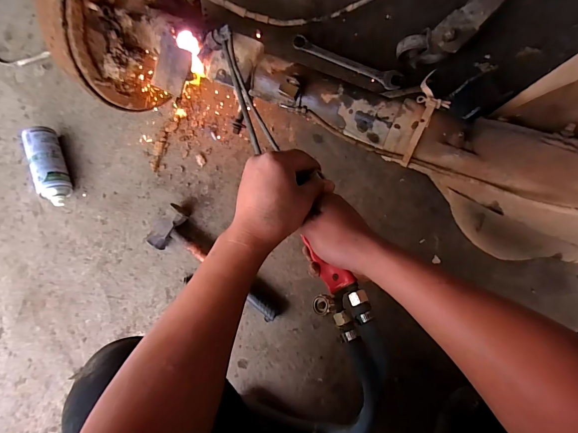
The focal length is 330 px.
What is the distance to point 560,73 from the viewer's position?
0.42m

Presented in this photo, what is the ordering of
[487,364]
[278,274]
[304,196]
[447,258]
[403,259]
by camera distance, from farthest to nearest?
[278,274] → [447,258] → [304,196] → [403,259] → [487,364]

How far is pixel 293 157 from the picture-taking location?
362 mm

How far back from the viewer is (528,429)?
0.23 m

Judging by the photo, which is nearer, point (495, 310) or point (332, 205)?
point (495, 310)

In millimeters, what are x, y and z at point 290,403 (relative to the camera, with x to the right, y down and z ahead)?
(6, 371, 658)

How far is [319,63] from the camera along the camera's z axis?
71.3cm

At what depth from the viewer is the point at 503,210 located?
39.2 centimetres

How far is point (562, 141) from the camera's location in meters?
0.35

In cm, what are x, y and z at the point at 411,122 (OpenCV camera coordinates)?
(17.7, -13.5, 46.6)

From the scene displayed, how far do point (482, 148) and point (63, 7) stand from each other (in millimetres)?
612

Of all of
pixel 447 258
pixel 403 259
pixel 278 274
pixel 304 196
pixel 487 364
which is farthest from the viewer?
pixel 278 274

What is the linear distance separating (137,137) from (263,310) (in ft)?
1.59

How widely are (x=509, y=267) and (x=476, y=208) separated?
0.26 m

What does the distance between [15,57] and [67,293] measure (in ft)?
1.98

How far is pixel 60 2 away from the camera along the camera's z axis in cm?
49.2

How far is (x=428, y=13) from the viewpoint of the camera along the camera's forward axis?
0.69 m

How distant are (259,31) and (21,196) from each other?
2.239 feet

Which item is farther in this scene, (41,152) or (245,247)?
(41,152)

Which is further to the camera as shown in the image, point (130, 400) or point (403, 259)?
point (403, 259)

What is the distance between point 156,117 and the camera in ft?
2.55

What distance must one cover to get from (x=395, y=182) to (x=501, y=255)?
0.25 m

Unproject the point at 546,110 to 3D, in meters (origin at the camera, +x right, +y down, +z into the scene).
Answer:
(0.326, -0.134, 0.400)
